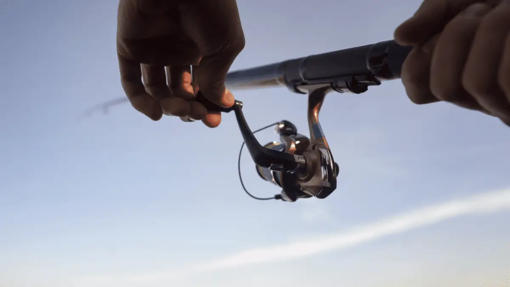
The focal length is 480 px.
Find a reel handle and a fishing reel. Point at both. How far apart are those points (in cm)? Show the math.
Reel handle: at (252, 142), depth ≈ 34.3 cm
Fishing reel: at (290, 152), depth ≈ 37.2 cm
Difference across the image ≈ 3.1 cm
Depth difference = 37.2 - 34.3 = 2.9 cm
Total distance = √(difference across the image² + depth difference²) = √(3.1² + 2.9²) = 4.2 cm
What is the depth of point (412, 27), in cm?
18.7
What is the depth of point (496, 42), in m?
0.161
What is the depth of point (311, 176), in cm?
36.0
